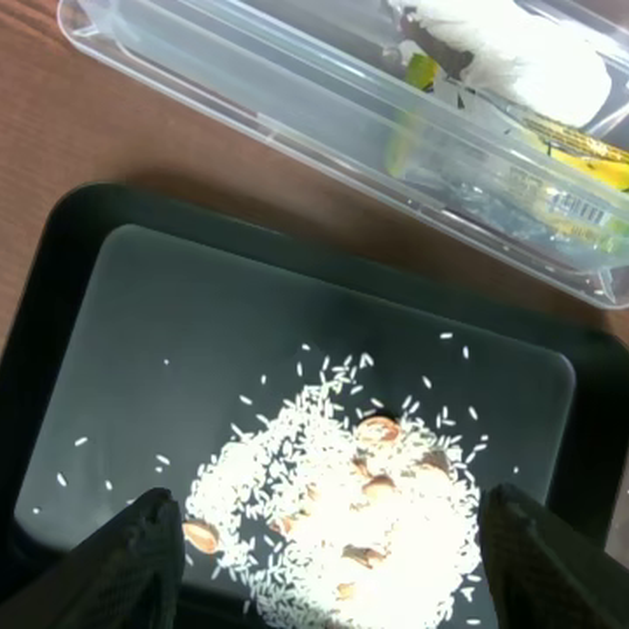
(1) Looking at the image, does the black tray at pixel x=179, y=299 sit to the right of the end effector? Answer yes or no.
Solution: no
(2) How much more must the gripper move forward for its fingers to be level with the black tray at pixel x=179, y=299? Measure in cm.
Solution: roughly 18 cm
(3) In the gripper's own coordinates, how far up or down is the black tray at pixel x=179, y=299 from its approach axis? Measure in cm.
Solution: down 4 cm
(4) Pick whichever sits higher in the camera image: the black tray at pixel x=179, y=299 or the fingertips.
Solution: the black tray at pixel x=179, y=299
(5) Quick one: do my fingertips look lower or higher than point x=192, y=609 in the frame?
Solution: higher
